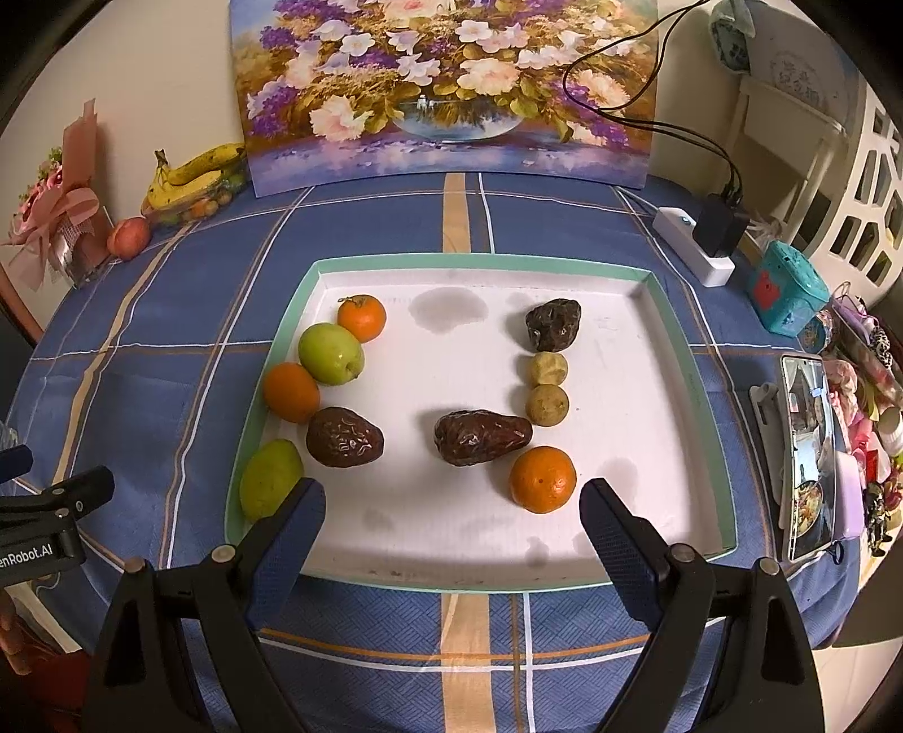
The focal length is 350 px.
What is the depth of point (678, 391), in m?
0.215
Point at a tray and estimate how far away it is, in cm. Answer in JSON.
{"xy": [409, 520], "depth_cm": 18.1}
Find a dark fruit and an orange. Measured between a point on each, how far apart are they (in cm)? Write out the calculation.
Dark fruit: at (468, 436), depth ≈ 17.5 cm
Orange: at (543, 477), depth ≈ 16.4 cm
Offset in the image plane ≈ 4.2 cm
Depth offset = 17.5 - 16.4 = 1.1 cm
Total distance = sqrt(offset in the image plane^2 + depth offset^2) = sqrt(4.2^2 + 1.1^2) = 4.3 cm
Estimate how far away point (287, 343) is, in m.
0.228
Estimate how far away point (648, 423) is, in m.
0.207
